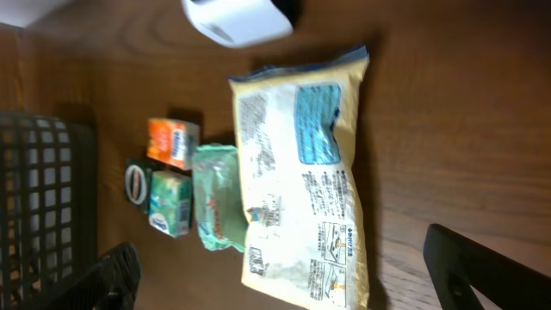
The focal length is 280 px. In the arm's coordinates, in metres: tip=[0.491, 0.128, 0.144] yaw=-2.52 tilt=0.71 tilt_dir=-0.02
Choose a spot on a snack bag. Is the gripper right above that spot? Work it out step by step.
Snack bag: pixel (295, 102)
Where the gripper would land: (385, 193)
Offset right in the image ~ -0.056 m
Offset up in the image ~ 0.072 m
Image right, in the arm's axes = (cos(yaw), sin(yaw)) = (cos(-2.52), sin(-2.52)) = (-0.813, -0.582)
Image up, in the arm's axes = (-sin(yaw), cos(yaw)) = (0.582, -0.813)
Move = offset right * image right + offset up * image up = -0.056 * (-0.813, -0.582) + 0.072 * (0.582, -0.813) = (0.087, -0.026) m
Goal = tip + move = (0.491, 0.128) + (0.087, -0.026) = (0.578, 0.102) m
Distance to move = sqrt(0.087**2 + (-0.026)**2) = 0.091 m
Lined up (within 0.02 m)? 0.091 >= 0.02, so no
